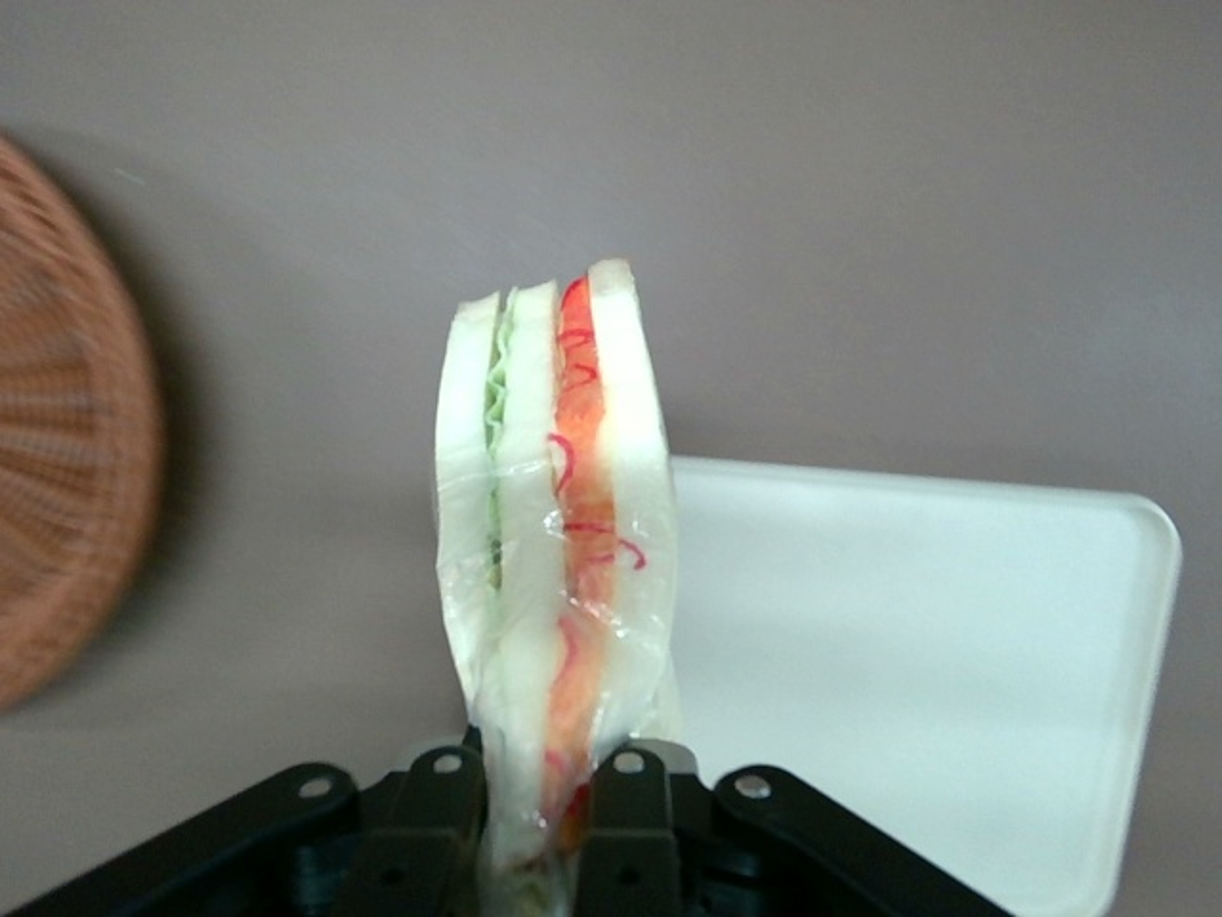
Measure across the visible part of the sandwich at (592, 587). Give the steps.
Real size ≈ 4.5 cm
Edges: (442, 591), (677, 586)
Apparent size = √((677 − 442)² + (591 − 586)²) = 235 px
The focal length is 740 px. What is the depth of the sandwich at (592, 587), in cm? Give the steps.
Distance from the camera = focal length × real size / apparent size = 740 × 4.5 / 235 = 14.2 cm
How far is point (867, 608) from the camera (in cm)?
40.9
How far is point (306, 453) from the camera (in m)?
0.38
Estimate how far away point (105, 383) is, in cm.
30.2
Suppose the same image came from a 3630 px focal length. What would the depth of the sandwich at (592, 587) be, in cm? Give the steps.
Distance from the camera = focal length × real size / apparent size = 3630 × 4.5 / 235 = 69.5 cm
